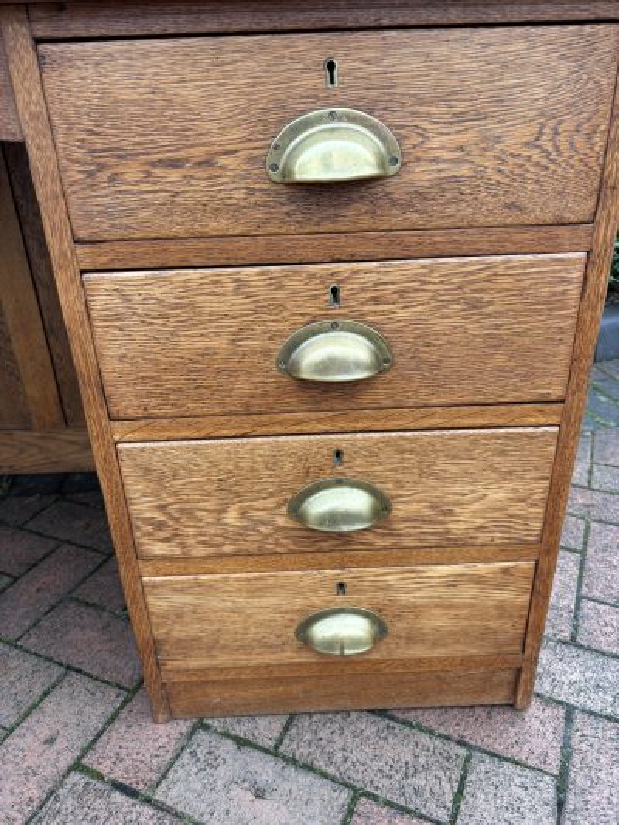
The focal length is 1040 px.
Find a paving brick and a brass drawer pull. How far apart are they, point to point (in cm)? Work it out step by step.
Paving brick: at (379, 757), depth ≈ 101.4 cm
Brass drawer pull: at (333, 149), depth ≈ 73.6 cm
Offset across the image ≈ 52.6 cm
Depth offset = 101.4 − 73.6 = 27.8 cm
Total distance = √(offset across the image² + depth offset²) = √(52.6² + 27.8²) = 59.5 cm
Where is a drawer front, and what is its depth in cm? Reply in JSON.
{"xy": [396, 301], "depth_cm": 80.6}
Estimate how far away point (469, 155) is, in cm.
75.6
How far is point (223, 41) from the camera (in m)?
0.723
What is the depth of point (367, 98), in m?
0.738
